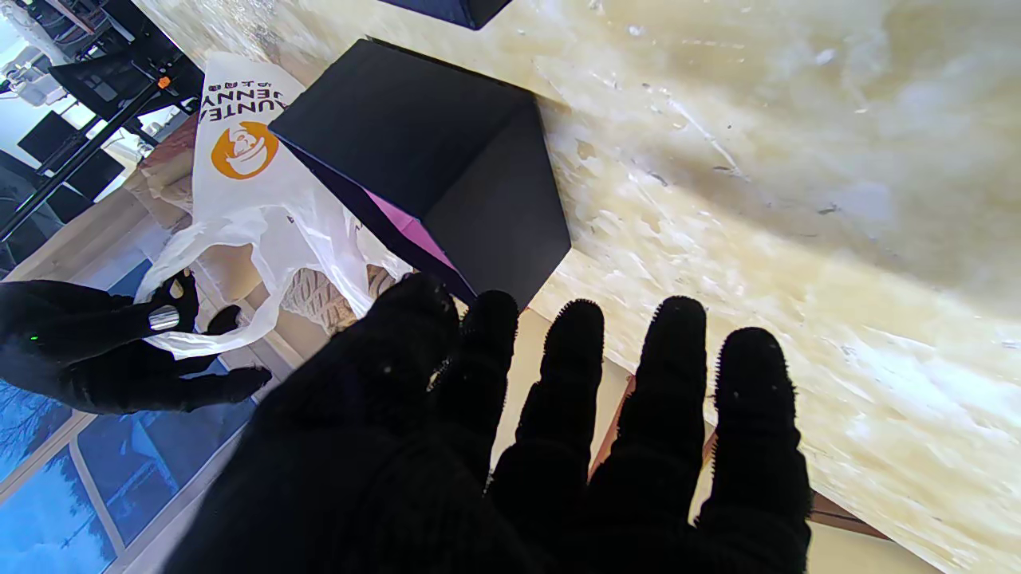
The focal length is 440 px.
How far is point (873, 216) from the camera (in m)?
0.130
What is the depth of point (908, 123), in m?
0.103
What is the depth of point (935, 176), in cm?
10.9
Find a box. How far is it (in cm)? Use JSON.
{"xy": [447, 167], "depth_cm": 18.4}
